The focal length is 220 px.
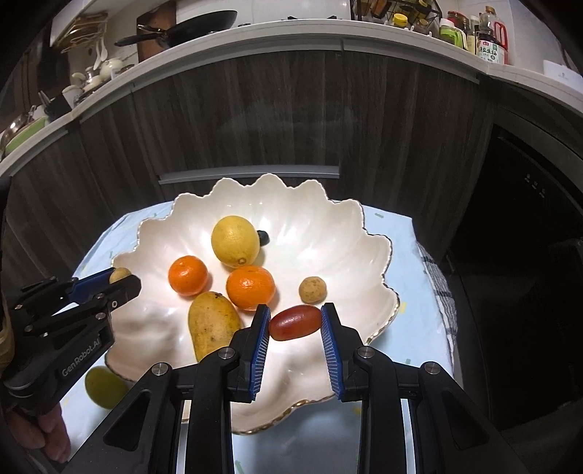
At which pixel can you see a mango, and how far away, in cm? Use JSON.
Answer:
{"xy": [212, 324], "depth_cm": 17.0}

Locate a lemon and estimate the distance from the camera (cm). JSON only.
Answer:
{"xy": [234, 240], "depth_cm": 22.2}

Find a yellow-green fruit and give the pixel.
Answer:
(103, 386)

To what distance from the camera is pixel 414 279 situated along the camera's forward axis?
226mm

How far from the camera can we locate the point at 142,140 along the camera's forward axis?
524 millimetres

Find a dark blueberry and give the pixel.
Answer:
(263, 237)

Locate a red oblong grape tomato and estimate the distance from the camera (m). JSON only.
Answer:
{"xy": [295, 322], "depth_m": 0.110}

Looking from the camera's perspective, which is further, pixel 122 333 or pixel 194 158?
pixel 194 158

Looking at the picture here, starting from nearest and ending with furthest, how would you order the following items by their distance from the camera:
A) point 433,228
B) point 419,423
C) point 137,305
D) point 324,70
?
point 419,423 < point 137,305 < point 324,70 < point 433,228

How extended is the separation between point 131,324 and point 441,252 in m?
0.844

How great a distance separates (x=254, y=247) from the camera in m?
0.230

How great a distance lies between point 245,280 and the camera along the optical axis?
0.197 meters

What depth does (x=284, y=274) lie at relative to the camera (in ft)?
0.823

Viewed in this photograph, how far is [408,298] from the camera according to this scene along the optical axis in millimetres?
213

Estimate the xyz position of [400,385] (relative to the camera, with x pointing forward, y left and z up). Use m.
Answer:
(0.059, -0.036, -0.045)

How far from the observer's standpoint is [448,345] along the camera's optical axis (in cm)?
16.7

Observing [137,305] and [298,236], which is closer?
[137,305]

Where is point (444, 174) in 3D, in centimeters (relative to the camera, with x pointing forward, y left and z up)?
(50.3, -42.2, 21.5)

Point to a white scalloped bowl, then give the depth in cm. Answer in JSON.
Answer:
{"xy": [328, 237], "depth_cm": 24.8}

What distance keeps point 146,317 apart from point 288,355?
15.4cm

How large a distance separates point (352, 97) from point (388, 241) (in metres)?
0.418

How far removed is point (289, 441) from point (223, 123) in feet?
2.064

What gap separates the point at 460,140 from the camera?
41.8cm
